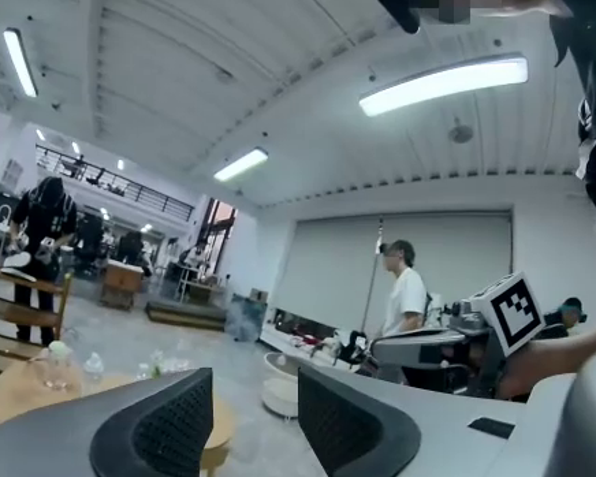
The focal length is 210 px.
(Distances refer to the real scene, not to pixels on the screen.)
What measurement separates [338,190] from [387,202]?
83.0 cm

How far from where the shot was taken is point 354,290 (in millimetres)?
3012

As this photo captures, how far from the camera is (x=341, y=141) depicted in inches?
92.57

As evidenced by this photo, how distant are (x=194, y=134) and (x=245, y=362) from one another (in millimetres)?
3250

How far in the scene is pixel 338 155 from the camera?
8.520 ft

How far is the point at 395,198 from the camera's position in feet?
9.22

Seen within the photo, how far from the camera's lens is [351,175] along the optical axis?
2.94 m

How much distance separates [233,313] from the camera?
3.37 metres

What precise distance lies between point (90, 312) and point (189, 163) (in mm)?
2941

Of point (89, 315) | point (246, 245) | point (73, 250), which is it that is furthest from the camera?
point (246, 245)

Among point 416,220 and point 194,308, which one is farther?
point 194,308

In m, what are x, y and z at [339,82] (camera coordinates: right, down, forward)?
(0.405, -1.336, 1.625)

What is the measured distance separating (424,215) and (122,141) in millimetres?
4837

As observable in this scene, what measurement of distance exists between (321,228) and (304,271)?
81.6 centimetres

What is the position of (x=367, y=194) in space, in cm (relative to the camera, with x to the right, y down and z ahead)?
(102.8, -65.3, 311.3)

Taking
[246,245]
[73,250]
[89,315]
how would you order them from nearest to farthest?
[89,315] → [73,250] → [246,245]

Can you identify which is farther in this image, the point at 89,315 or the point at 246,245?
the point at 246,245

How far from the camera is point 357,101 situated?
178.9 centimetres

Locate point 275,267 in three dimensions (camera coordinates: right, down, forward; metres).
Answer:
(-0.419, 0.543, 3.899)

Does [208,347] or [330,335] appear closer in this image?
[208,347]

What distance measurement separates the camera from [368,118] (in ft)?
6.38

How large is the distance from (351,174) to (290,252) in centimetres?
182.4

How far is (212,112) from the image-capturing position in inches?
85.26
